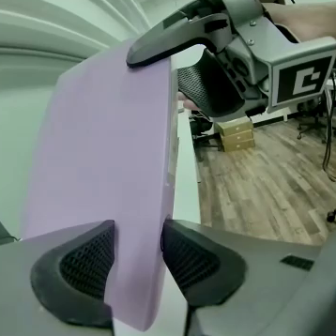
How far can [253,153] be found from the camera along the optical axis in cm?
190.4

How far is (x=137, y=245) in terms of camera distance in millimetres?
108

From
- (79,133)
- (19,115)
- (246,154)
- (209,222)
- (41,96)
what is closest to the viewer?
(79,133)

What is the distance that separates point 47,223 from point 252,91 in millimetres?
250

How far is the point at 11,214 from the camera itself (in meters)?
0.438

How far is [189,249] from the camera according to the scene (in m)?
0.084

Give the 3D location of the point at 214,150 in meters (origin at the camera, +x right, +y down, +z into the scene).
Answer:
(0.770, -0.275, 2.336)

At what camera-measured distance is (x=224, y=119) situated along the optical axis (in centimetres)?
14.5

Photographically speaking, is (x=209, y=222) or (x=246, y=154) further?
(x=246, y=154)

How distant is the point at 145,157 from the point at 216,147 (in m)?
2.459

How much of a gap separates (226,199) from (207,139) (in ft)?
4.885

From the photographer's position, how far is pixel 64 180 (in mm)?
121

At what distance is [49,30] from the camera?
481mm

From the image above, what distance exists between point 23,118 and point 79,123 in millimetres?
878

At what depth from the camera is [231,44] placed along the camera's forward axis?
83 millimetres

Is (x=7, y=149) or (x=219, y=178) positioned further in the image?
(x=219, y=178)

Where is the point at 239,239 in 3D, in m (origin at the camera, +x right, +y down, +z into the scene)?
(0.043, 0.042, 0.080)
